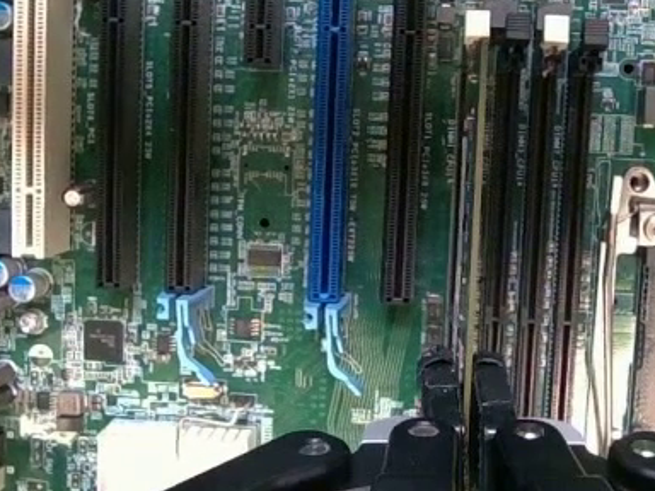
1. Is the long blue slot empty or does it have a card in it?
Empty
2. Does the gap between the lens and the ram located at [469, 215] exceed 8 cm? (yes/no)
yes
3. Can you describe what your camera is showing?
My black gripper is at a thin upright board in one of the memory slots on a green computer motherboard, with several long expansion slots to the left.
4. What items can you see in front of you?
Circuit board, expansion slots, memory slots, capacitors, black gripper fingers
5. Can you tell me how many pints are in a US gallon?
8 pints
